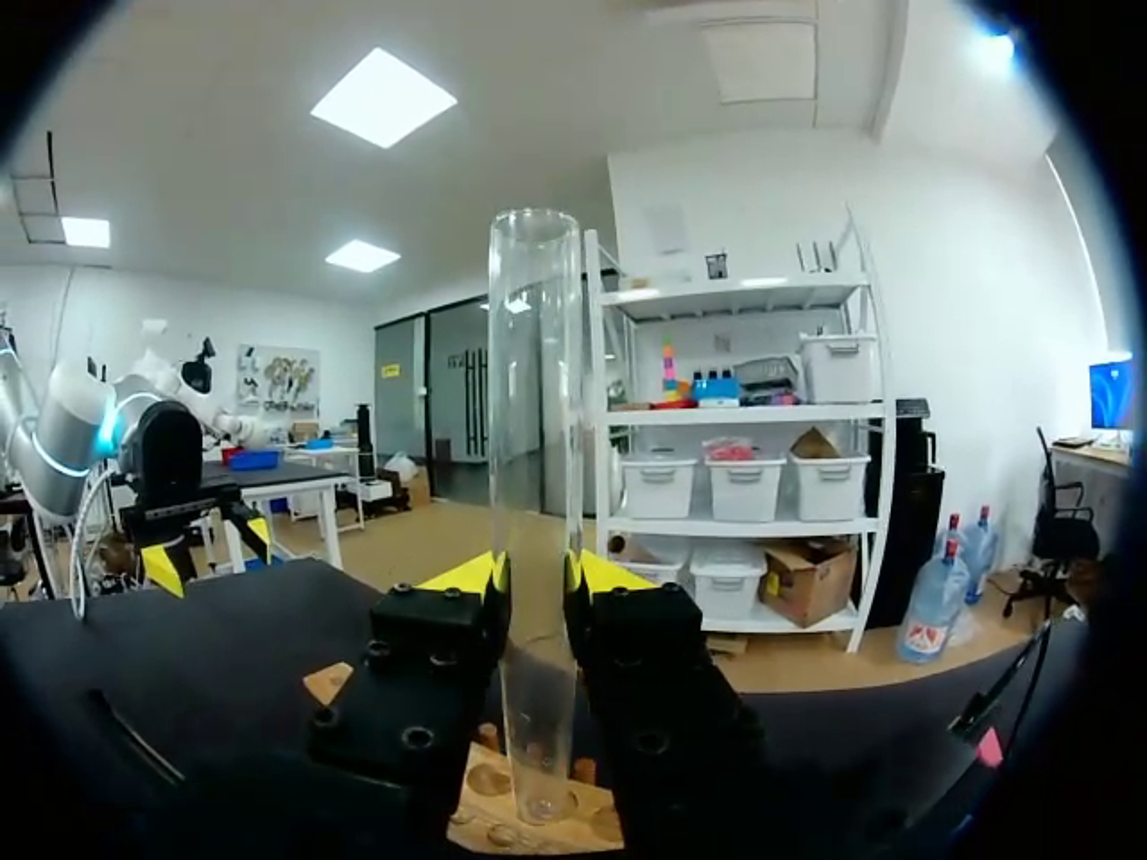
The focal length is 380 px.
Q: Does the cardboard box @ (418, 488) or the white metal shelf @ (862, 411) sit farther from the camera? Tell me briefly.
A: The cardboard box is further away.
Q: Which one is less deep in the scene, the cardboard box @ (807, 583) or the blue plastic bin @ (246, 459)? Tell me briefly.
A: The cardboard box, it seems.
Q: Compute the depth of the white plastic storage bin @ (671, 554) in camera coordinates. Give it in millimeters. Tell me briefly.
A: I'd say 1450 mm.
